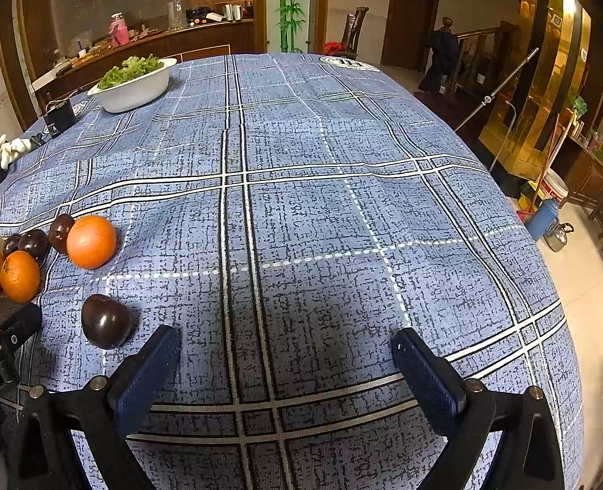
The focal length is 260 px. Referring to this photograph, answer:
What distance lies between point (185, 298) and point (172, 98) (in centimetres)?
31.5

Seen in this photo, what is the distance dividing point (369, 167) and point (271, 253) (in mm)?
112

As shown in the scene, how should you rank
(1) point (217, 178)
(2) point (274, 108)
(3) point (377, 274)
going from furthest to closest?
(2) point (274, 108)
(1) point (217, 178)
(3) point (377, 274)

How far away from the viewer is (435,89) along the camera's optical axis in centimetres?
224.9

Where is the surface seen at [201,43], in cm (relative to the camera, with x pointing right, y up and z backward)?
(-38.5, 82.0, -74.6)

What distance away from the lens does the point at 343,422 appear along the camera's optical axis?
0.09m

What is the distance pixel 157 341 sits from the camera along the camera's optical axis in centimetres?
8.2

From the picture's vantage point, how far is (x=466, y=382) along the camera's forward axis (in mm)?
64

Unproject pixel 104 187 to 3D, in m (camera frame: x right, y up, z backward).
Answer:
(-0.162, 0.050, -0.164)

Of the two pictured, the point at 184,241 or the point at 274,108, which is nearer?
the point at 184,241

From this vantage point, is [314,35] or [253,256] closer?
[253,256]

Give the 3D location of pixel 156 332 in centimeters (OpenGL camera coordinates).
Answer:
(-5.9, -3.5, -8.9)

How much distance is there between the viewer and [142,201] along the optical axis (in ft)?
0.52

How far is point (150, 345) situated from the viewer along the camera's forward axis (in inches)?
3.12

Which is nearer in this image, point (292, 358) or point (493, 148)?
point (292, 358)

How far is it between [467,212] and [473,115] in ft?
6.79

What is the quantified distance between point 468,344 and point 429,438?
0.168ft

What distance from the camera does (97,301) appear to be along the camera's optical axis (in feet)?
0.30

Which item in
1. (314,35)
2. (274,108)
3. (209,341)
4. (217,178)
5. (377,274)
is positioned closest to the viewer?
(209,341)

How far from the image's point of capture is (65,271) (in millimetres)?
118

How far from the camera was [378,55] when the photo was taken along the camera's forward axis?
10.774 feet

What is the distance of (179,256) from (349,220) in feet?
0.34

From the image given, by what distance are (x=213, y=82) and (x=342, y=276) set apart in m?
0.36
